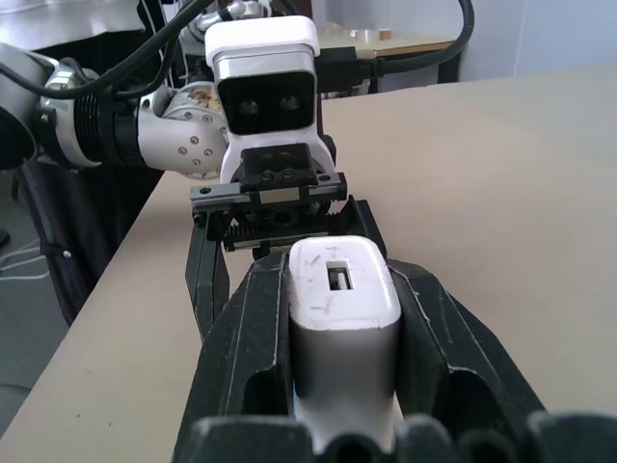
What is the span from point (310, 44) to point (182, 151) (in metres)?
0.142

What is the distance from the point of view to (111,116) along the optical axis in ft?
0.828

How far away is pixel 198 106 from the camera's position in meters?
0.247

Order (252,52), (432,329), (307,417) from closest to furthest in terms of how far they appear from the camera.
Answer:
(432,329) → (307,417) → (252,52)

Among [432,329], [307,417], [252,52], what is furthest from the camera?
[252,52]

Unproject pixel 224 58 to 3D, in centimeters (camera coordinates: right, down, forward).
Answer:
(-3.1, -6.8, 14.8)

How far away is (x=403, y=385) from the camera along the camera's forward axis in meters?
0.074

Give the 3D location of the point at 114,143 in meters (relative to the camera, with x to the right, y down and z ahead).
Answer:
(-0.130, -0.060, 0.261)

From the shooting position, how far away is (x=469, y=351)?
6.2 centimetres

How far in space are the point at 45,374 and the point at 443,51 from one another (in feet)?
0.827

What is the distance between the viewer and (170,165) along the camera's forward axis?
0.897 ft

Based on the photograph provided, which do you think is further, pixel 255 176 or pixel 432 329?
pixel 255 176

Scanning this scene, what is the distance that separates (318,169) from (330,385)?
0.423ft

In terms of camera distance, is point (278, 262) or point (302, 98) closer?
point (278, 262)

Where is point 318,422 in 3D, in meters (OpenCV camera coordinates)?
(0.003, 0.043, 0.085)

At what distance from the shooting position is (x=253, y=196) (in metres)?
0.169

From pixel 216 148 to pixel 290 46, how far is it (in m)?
0.123

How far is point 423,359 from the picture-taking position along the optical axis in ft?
0.211

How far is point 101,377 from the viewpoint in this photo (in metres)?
0.184

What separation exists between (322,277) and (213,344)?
2.8 centimetres

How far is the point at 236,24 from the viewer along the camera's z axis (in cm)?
15.0

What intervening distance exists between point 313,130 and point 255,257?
6.9cm

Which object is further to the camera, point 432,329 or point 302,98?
point 302,98
